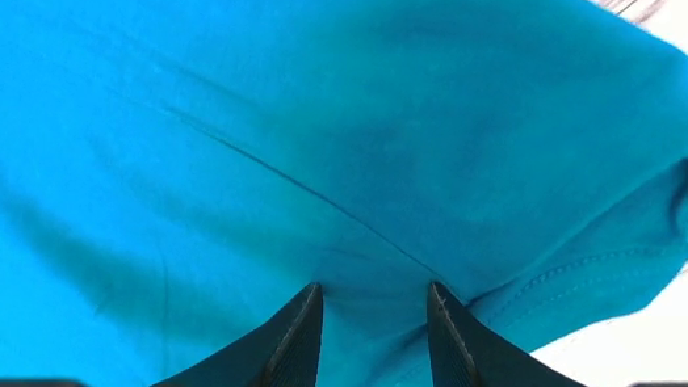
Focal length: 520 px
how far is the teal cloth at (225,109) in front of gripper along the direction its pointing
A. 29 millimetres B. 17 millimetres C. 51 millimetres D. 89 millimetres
A.
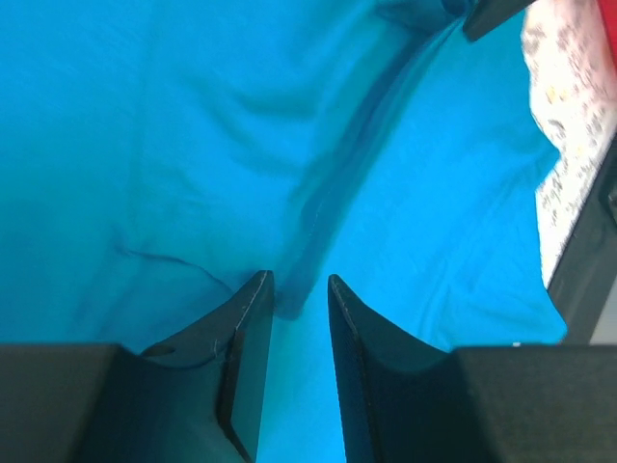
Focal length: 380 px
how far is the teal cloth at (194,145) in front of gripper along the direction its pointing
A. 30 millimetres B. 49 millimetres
A.
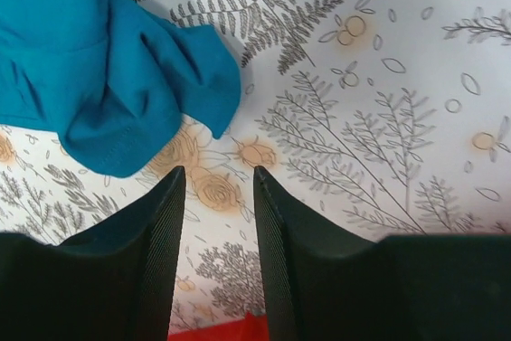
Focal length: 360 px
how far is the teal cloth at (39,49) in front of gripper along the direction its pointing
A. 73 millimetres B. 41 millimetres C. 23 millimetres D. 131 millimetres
B.
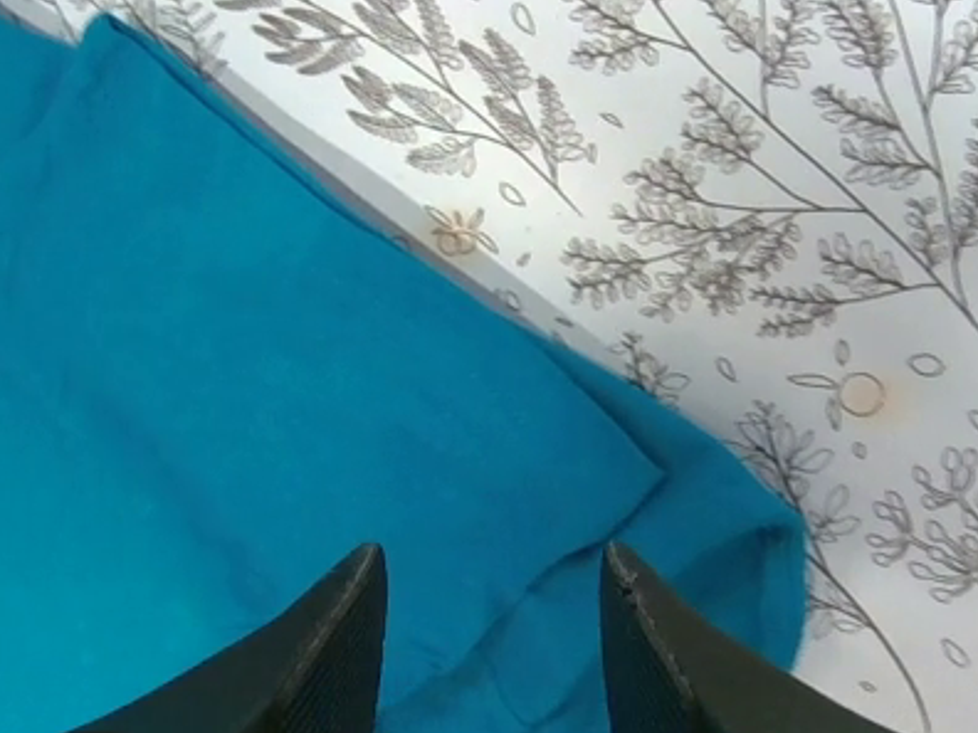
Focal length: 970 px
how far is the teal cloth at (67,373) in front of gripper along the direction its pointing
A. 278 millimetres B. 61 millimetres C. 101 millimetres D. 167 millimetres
C.
